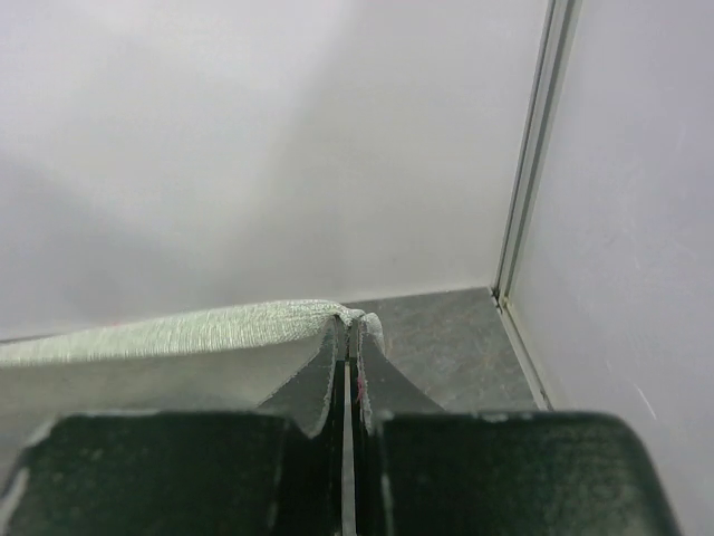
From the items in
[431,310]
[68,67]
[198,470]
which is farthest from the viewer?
[431,310]

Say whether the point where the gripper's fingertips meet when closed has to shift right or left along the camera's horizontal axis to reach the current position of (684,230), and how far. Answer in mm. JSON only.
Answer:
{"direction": "right", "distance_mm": 306}

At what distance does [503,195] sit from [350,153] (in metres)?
0.277

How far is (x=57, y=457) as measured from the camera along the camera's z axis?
3.3cm

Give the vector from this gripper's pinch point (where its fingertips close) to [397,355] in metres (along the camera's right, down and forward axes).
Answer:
(0.076, 0.130, 0.612)

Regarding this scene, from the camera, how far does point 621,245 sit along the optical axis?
495mm

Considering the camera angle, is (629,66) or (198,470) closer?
(198,470)

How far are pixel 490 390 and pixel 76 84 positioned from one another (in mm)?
744

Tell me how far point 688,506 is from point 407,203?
525mm

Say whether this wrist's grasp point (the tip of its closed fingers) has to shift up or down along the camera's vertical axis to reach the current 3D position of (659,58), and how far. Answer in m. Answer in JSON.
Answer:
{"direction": "up", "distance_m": 0.220}

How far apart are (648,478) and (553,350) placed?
2.385ft

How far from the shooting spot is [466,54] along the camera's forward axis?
0.588m

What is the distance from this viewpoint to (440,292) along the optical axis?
0.867 meters

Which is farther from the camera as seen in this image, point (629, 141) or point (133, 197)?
point (133, 197)

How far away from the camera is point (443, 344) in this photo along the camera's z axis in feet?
2.526

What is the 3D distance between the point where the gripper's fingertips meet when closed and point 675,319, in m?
0.416

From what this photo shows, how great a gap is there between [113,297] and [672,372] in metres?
0.875

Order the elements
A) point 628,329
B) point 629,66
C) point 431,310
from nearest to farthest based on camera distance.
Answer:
1. point 629,66
2. point 628,329
3. point 431,310

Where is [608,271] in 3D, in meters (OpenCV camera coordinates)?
(0.307, 0.003, 0.525)

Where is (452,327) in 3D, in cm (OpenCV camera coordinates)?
(17.8, 10.7, 79.6)

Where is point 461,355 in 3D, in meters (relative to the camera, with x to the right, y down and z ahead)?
(0.183, 0.149, 0.751)

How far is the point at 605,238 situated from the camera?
0.527 meters

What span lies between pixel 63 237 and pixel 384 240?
0.550m

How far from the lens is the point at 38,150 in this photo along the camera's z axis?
62.9 centimetres

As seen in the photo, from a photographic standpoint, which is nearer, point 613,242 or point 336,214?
point 613,242

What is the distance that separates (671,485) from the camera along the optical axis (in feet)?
1.468

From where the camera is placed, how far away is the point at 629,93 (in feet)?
1.497
